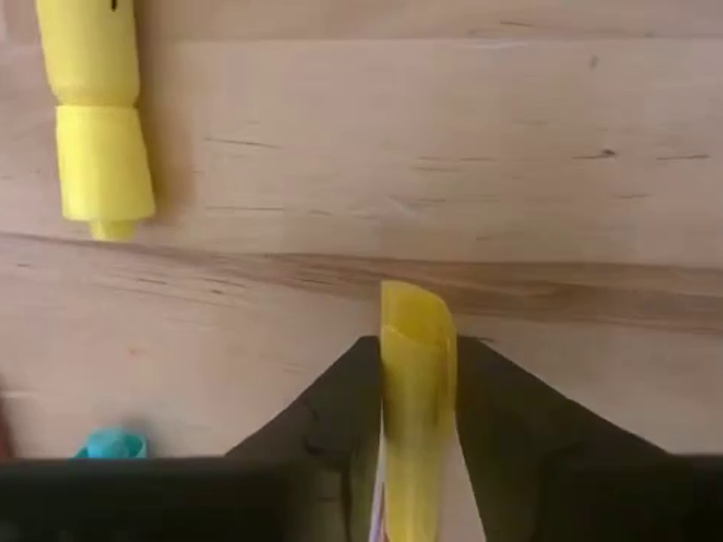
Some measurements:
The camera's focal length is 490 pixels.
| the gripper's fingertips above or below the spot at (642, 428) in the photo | Above |
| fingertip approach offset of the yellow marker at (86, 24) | 0.3 inches |
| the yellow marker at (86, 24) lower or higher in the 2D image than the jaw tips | Higher |
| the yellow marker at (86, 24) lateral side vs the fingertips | Left |
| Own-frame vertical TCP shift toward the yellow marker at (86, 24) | Up |
